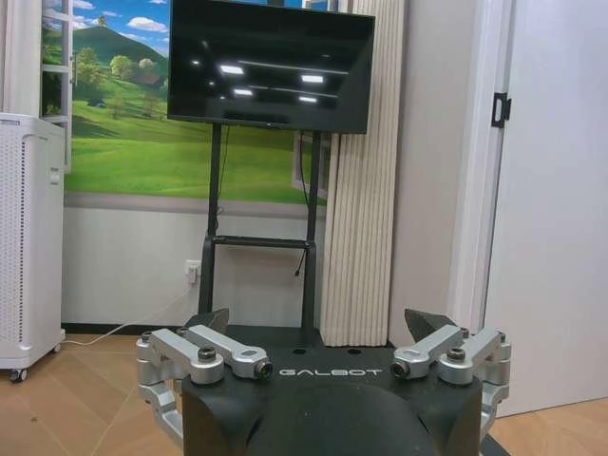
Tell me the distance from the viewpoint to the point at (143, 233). About 6.6 ft
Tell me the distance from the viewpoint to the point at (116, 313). About 6.7 ft
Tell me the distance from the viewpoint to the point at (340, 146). About 6.4 ft
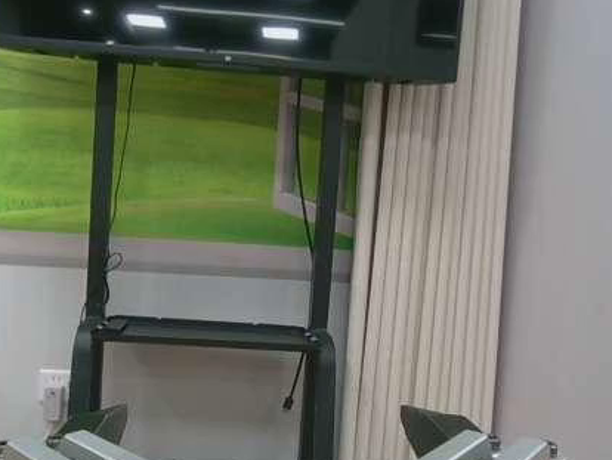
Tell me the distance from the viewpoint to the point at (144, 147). About 4.6 ft
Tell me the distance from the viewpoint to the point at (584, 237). About 4.0 ft
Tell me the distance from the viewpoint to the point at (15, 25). About 3.7 ft
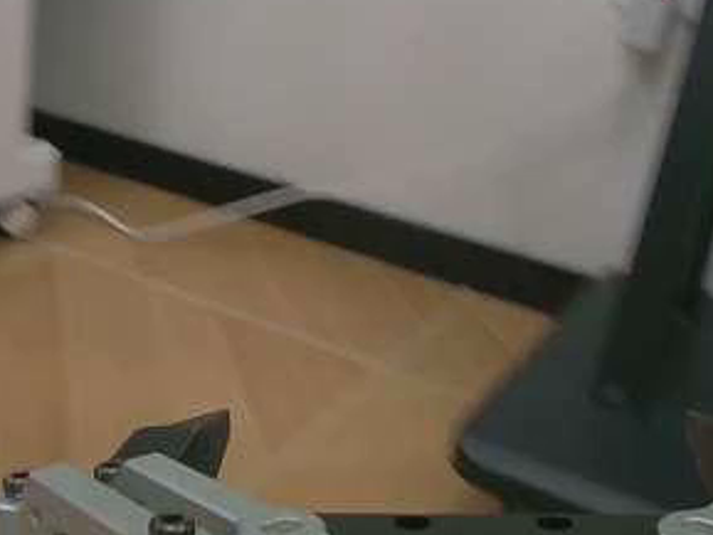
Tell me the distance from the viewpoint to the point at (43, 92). About 4.4 ft
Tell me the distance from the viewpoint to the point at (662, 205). About 2.2 ft
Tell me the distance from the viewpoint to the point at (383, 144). About 3.7 ft
